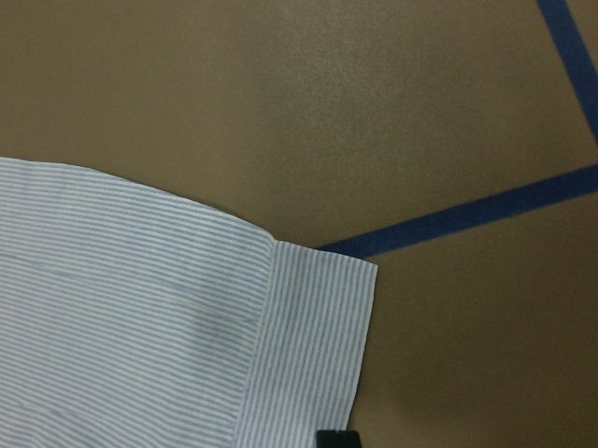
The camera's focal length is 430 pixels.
The z-distance from the camera to the surface at (75, 244) is 21.4cm.
The vector from the surface at (75, 244) to the surface at (78, 403) has a length of 7.6cm.
The distance of the surface at (405, 71) from the surface at (169, 343) is about 16.0cm.
In this photo, of the surface at (78, 403) and the surface at (575, 74), the one closer to the camera is the surface at (575, 74).
The real-world distance between the surface at (539, 230) and the surface at (575, 74) is approximately 6.4cm.
Relative to the camera, the surface at (428, 326) sits at a depth of 17.0cm.
The distance from the camera to the surface at (405, 71) is 18.6cm.
